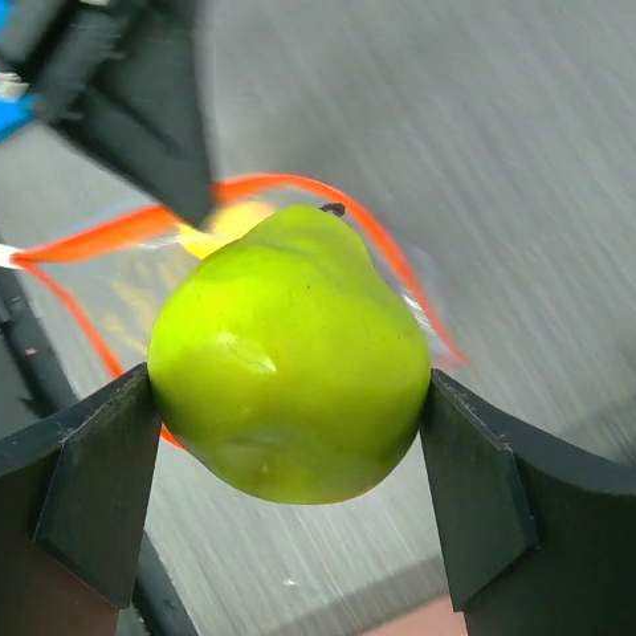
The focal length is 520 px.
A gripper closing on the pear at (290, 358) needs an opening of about 66 mm.
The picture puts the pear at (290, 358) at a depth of 112 mm.
